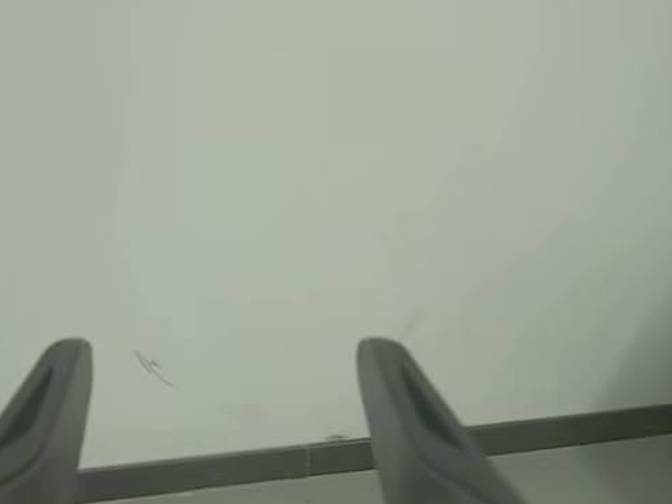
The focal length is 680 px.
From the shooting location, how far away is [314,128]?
55.8cm

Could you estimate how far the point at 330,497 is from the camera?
712mm

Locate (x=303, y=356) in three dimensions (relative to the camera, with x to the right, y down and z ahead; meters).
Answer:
(-0.034, 0.104, 0.671)

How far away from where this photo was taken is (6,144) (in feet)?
1.645

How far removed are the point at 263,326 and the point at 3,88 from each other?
1.021 ft

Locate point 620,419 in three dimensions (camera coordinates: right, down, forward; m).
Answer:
(0.321, 0.193, 0.816)

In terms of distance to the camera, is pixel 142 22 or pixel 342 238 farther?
pixel 342 238

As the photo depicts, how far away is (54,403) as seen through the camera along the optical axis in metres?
0.085

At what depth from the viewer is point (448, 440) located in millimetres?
86

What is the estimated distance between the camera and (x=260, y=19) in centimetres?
50.6

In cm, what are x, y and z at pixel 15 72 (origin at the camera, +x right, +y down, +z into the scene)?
(-23.9, -13.6, 47.8)

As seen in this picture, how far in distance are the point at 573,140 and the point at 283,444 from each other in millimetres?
414

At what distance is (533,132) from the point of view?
60.7 cm

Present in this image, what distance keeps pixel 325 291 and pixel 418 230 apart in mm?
102

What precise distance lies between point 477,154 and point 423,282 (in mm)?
131

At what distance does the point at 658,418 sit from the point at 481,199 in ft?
1.294

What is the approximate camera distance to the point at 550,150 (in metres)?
0.619

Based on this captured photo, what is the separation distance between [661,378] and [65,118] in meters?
0.687

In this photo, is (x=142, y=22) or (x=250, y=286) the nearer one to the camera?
(x=142, y=22)

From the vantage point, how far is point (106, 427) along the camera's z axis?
0.656 meters

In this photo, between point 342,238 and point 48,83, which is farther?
point 342,238
